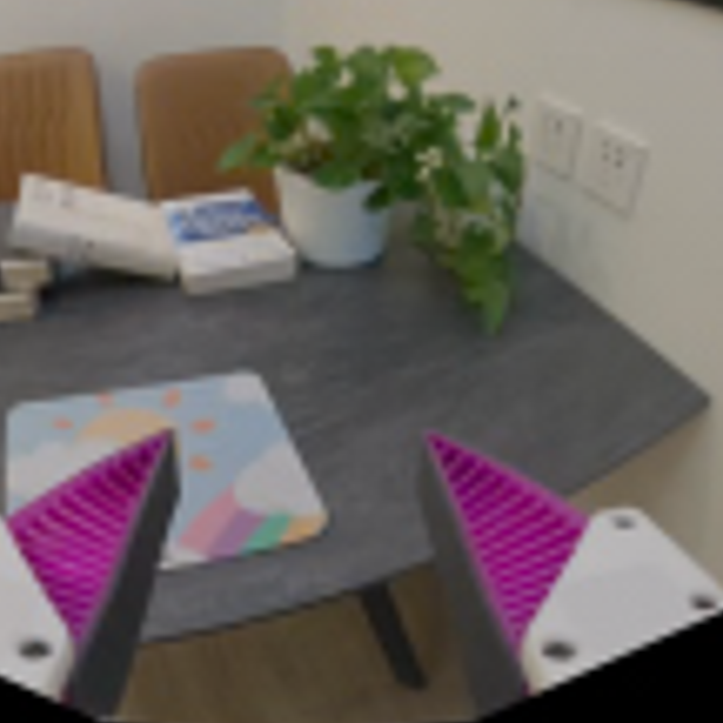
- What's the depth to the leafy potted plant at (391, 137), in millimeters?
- Its depth is about 579 mm.
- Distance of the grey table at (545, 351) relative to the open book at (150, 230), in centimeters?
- 50.9 cm or so.
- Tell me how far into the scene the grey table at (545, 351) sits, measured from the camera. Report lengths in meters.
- 0.659 m, roughly.
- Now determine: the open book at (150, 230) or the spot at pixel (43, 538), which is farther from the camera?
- That would be the open book at (150, 230).
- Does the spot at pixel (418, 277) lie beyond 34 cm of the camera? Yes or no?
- yes
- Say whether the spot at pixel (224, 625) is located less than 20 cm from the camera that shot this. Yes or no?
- no
